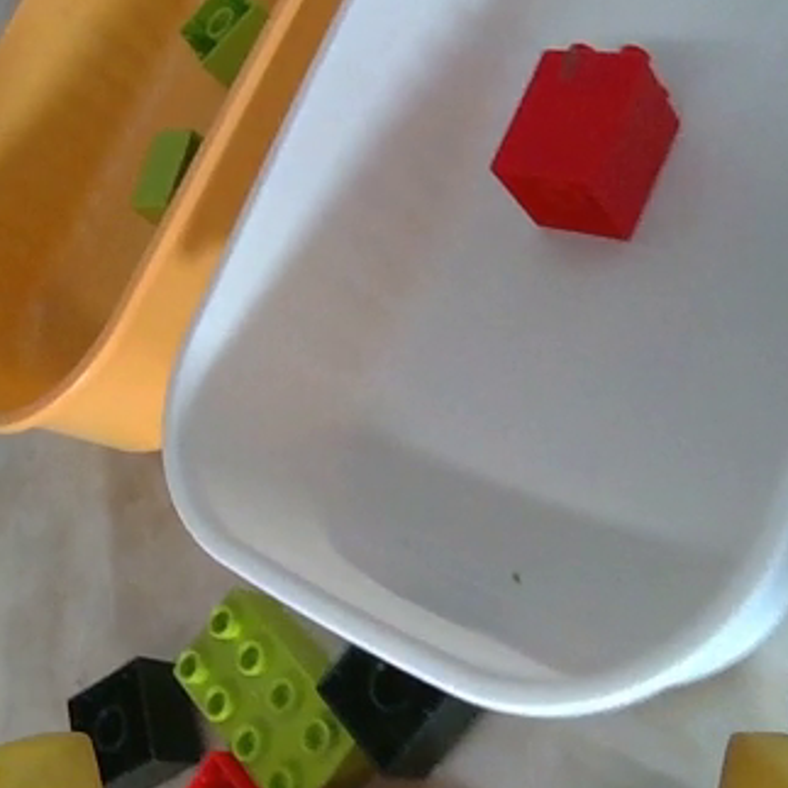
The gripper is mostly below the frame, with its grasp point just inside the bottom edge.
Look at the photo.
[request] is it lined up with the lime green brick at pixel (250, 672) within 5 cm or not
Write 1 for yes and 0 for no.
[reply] 0
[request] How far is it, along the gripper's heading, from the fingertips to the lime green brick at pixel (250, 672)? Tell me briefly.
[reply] About 13.7 cm.
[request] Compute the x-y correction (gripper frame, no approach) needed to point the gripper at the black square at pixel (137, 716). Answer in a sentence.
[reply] Aligning the claw with the black square at pixel (137, 716) in the tool frame takes 7.8 cm left and 12.6 cm down.
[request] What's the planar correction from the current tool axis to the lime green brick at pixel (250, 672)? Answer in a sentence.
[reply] The alignment correction needed for the lime green brick at pixel (250, 672) in the end effector's frame is 4.2 cm left and 10.3 cm down.
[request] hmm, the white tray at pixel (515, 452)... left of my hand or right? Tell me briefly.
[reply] Confirmed: right.
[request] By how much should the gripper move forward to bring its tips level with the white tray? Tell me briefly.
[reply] Something like 16.4 cm.
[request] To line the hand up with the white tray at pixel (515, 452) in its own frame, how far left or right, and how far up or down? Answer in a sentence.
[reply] Aligning the claw with the white tray at pixel (515, 452) in the gripper frame takes 3.0 cm right and 5.0 cm down.
